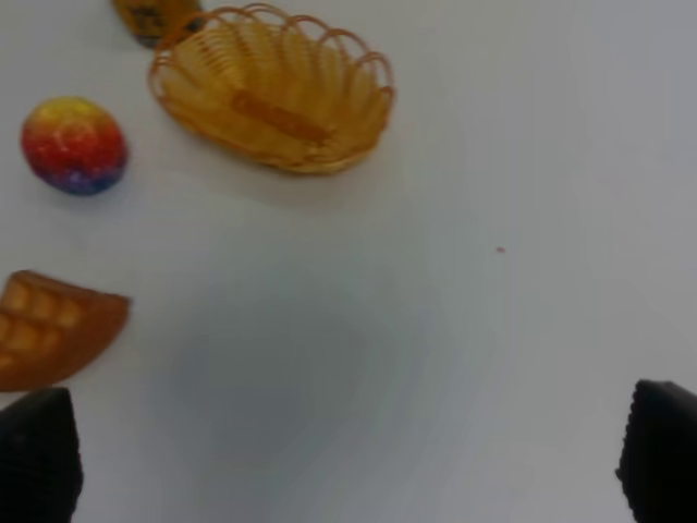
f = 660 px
the basket seen at (306, 86) up/down from approach axis (gripper frame): Up: 0.6 cm
L/R of the basket seen at (306, 86) w.r.t. gripper: Left
the basket seen at (306, 86) forward separation from fingertips along the gripper's axis: 38.7 cm
